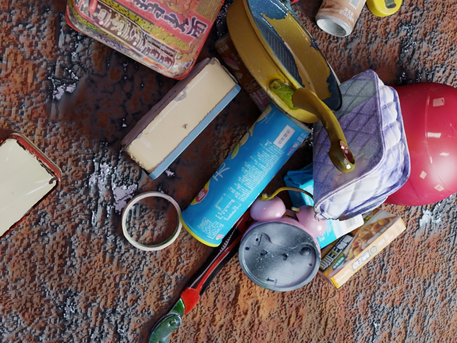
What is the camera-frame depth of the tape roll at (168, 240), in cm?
62.7
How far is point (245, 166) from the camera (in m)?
0.568
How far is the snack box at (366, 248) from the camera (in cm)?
71.4
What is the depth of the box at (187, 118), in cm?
58.0
